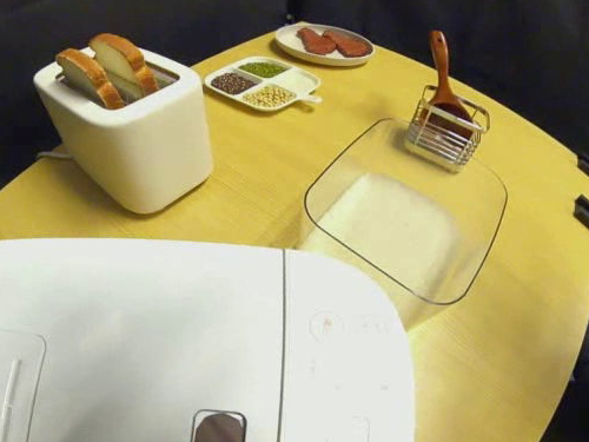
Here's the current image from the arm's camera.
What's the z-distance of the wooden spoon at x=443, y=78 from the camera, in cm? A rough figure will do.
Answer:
48 cm
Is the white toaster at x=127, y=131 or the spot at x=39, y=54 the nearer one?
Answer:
the white toaster at x=127, y=131
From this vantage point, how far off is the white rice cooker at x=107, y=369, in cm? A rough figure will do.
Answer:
13 cm
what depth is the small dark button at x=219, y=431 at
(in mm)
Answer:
118 mm
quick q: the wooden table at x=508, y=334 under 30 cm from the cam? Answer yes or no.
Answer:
no
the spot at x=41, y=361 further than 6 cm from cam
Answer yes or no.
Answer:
yes
